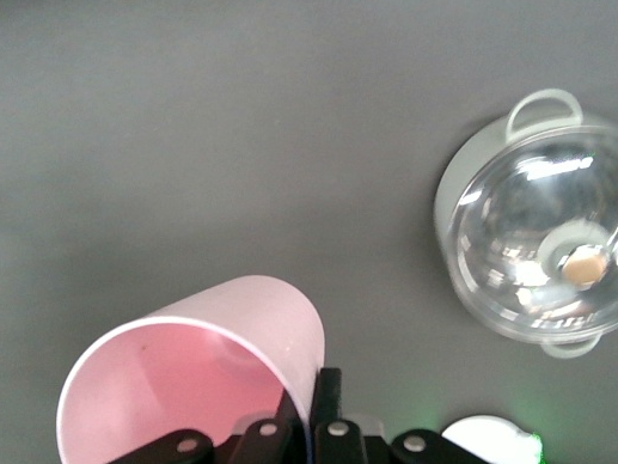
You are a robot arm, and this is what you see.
- Euclidean the pot seen at (566, 237)–pixel (501, 391) (millimetres): 361
- farther from viewpoint the dark table seen at (249, 105) vs the pot seen at (566, 237): dark table
- farther one between pixel (122, 162) and pixel (145, 322): pixel (122, 162)
- straight-line distance pixel (390, 104) to the dark table seen at (249, 105) (millimetres): 176
- depth to pixel (501, 391) (millimetres): 689
- 3D dist pixel (145, 322) to pixel (420, 305) (millimetres): 564
- camera-to-pixel (420, 305) distance (millimetres): 656
- measured depth of pixel (319, 205) (millimetres): 623
